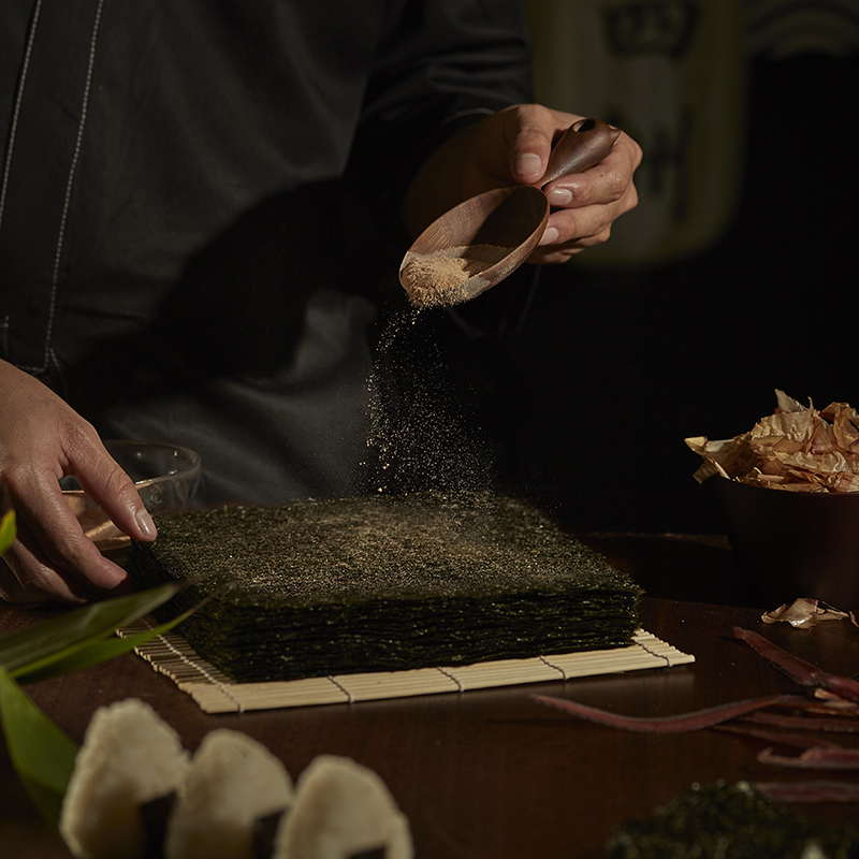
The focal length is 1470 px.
[request] Tell me the distance from the camera to the dried seaweed pile at (387,583).
[A] 125.8 cm
[B] 64.7 cm
[C] 244.4 cm
[reply] [B] 64.7 cm
[request] From where this photo was taken, how far away is the spot at (667,609)?
[A] 73.0 cm
[B] 158.8 cm
[reply] [A] 73.0 cm
[request] If you measured from the camera, how much farther would the spot at (451,148) be than the spot at (730,730)?
[A] 217.1 cm
[B] 121.1 cm
[C] 67.5 cm
[D] 37.7 cm
[reply] [D] 37.7 cm
